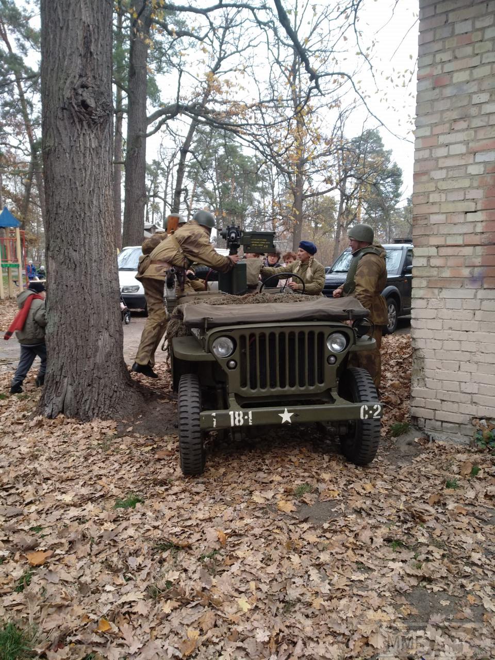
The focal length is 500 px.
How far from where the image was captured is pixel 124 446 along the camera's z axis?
4562mm

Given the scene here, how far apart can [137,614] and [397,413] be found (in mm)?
3438

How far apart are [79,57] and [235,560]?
4.71m

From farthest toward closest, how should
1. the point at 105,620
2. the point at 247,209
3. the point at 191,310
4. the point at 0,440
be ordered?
the point at 247,209 > the point at 0,440 > the point at 191,310 > the point at 105,620

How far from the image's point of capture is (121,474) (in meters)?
4.02

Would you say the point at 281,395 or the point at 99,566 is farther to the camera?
the point at 281,395

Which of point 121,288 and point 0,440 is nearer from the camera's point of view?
point 0,440

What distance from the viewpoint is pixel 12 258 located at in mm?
18359

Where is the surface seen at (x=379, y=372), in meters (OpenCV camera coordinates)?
(1.47, 0.47, 5.59)

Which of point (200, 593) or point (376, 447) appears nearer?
point (200, 593)

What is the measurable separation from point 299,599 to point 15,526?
6.21 feet

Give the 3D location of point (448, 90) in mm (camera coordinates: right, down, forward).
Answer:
(1720, -2046, 4270)

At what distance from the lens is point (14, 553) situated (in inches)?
116

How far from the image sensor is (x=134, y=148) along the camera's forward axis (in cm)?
1349

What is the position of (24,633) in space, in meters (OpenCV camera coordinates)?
(-1.02, 1.39, 2.29)

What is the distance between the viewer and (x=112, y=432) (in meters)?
4.84

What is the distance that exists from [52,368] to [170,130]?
1196 centimetres

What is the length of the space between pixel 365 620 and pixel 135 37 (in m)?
13.8

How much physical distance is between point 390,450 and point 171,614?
8.58 feet

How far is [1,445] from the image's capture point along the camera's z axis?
457 cm

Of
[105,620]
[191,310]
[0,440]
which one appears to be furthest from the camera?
[0,440]

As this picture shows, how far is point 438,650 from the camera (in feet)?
7.26

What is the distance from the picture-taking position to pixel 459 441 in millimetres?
4402
